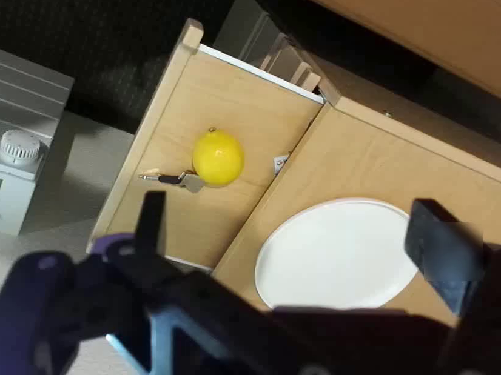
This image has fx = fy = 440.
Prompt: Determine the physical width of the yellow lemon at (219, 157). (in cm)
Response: Approx. 7.2 centimeters.

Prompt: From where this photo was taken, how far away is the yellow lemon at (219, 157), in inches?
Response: Approx. 22.9 inches.

